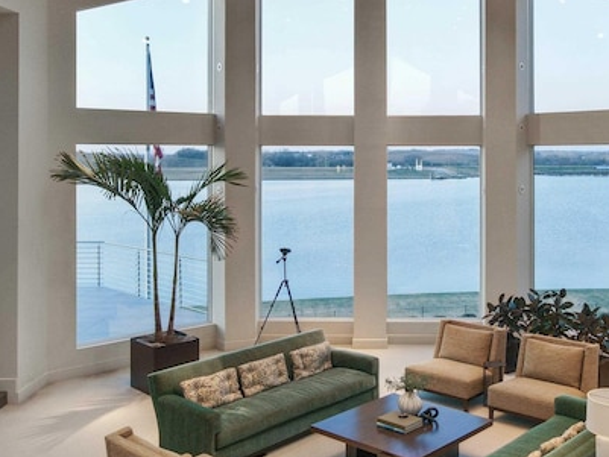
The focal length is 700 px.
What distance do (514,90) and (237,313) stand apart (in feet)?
15.0

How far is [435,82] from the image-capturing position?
365 inches

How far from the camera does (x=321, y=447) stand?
20.5 ft

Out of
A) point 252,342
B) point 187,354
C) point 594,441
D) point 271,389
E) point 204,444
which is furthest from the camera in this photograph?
point 252,342

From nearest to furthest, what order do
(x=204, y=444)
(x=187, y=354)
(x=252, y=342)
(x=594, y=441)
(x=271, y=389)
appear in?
(x=594, y=441) < (x=204, y=444) < (x=271, y=389) < (x=187, y=354) < (x=252, y=342)

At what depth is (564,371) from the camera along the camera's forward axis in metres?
6.63

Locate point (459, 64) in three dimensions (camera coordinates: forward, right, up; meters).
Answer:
(9.22, 2.08, 2.21)

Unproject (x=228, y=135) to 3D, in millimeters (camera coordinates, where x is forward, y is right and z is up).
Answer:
(9102, -969, 1198)

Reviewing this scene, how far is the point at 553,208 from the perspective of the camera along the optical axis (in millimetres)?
8850

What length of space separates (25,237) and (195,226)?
220 centimetres

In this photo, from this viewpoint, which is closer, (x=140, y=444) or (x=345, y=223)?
(x=140, y=444)

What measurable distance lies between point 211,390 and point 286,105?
14.9ft

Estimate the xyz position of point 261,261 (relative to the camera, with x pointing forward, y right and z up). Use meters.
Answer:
(9.68, -0.57, -0.45)

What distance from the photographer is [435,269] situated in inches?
375

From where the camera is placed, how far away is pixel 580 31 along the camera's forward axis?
8.39 m

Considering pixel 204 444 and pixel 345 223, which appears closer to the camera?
pixel 204 444

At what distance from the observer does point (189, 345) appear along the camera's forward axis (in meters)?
7.86

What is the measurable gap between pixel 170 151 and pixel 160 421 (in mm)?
4104

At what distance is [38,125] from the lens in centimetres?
802

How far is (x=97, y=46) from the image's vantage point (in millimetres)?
8572

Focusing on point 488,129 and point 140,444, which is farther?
point 488,129

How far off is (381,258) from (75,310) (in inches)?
151

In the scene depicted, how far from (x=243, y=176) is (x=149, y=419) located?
9.21 feet
